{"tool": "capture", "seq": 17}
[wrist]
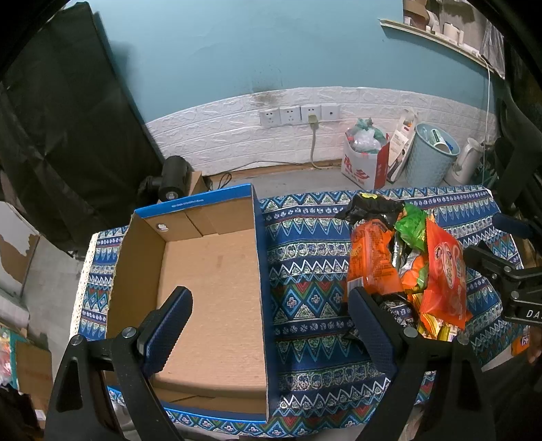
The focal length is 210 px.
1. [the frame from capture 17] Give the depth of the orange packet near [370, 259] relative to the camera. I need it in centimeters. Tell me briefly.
It's roughly 26.0 cm from the lens.
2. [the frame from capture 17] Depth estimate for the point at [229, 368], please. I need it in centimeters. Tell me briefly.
Roughly 25.4 cm from the viewpoint.
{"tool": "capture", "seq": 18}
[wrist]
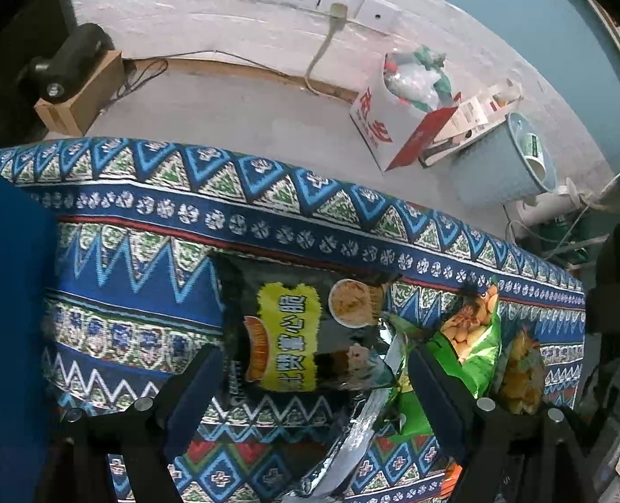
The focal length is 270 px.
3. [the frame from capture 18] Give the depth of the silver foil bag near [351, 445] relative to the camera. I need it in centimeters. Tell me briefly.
13.7 cm.
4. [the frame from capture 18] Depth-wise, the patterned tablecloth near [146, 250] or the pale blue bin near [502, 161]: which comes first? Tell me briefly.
The patterned tablecloth, I think.
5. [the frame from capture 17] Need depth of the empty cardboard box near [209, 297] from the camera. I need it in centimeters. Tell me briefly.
Estimated at 32.8 cm.
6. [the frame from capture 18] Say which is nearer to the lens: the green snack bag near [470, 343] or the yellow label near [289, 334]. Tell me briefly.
It looks like the yellow label is nearer.
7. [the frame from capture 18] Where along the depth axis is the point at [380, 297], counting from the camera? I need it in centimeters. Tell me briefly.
13.0 cm or so.
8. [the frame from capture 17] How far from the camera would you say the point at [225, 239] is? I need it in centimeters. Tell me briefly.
Maybe 38.9 cm.
